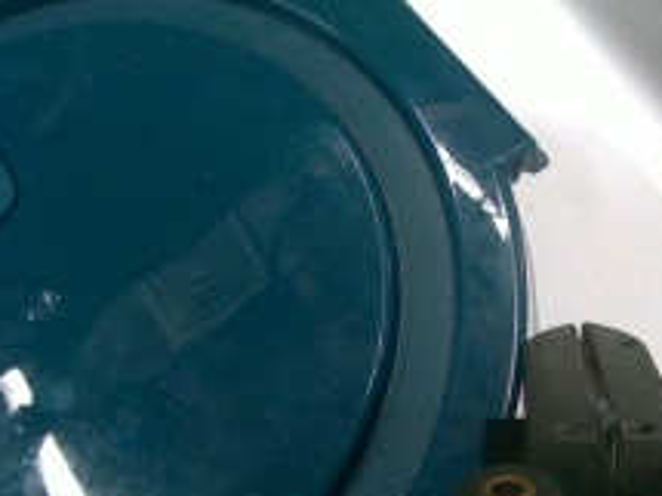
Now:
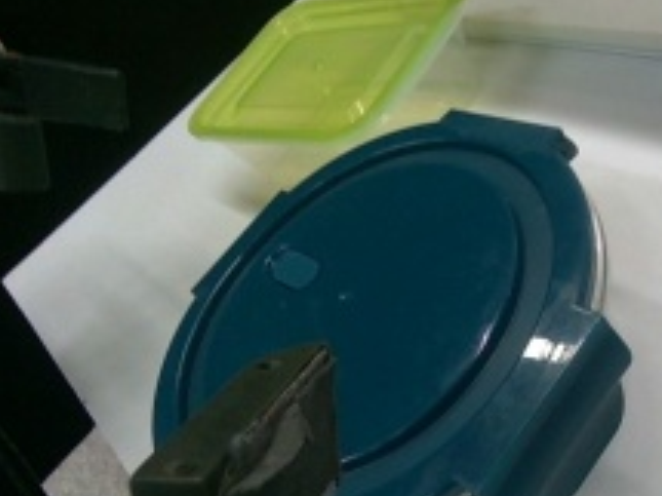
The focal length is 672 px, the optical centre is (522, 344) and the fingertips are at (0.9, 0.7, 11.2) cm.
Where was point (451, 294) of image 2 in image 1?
[229, 418]
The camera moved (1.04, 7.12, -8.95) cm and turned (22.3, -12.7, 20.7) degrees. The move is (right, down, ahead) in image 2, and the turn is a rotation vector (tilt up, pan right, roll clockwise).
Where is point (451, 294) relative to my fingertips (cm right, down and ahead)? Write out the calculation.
In image 1: (229, 418)
Lens distortion: small
Corrected for the turn = (229, 418) rotated by (-22.3, 12.7, -20.7) degrees = (458, 776)
Disparity in y = 776 - 294 = 482 px
Pixels from centre = 776 - 344 = 432 px
Depth = (focal length · move down - pixels from centre · move ahead) / disparity = (672 · 7.12 - 432 · (-8.95)) / 482 = (4784.64 - (-3866.4)) / 482 = 8651.04 / 482 = 17.9 cm
Right of the camera = (x - centre x) · depth / focal length = (451 - 522) · 17.9 / 672 = -1.9 cm
Down from the camera = (y - centre y) · depth / focal length = (294 - 344) · 17.9 / 672 = -1.3 cm
From the fingertips = (right, down, depth) - fingertips = (-1.9, -1.3, 17.9) - (0.9, 0.7, 11.2) = (-2.8, -2.0, 6.7) cm
Would closing now pinch that exact spot? no
